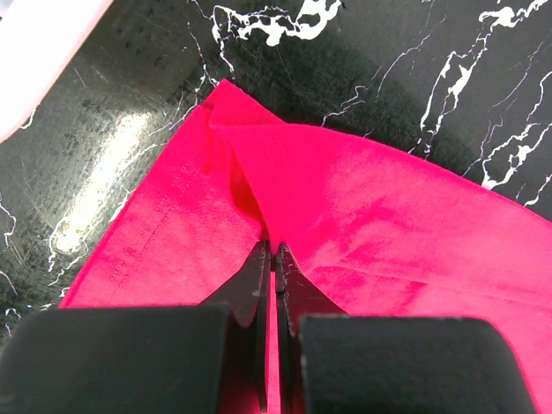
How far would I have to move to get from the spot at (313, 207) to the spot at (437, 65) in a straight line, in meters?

0.105 m

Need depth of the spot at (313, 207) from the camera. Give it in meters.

0.184 m

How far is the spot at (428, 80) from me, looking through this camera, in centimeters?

19.0 cm

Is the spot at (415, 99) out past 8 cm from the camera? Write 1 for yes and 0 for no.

1

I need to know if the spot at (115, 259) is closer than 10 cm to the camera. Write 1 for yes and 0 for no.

0

